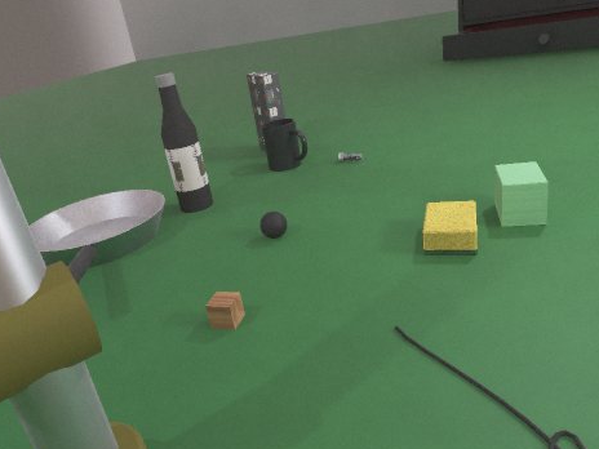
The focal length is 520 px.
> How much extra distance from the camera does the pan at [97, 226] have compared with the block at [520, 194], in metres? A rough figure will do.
Approximately 0.24 m.
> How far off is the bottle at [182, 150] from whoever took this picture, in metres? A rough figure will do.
Approximately 0.84 m.
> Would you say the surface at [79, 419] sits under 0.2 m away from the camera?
No.
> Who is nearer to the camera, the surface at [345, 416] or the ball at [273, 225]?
The surface at [345, 416].
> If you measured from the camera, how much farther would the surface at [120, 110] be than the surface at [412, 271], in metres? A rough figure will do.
Approximately 1.62 m.
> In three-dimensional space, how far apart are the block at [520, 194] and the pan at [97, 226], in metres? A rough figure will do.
Approximately 0.66 m.
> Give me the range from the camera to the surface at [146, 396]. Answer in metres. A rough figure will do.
Approximately 0.46 m.
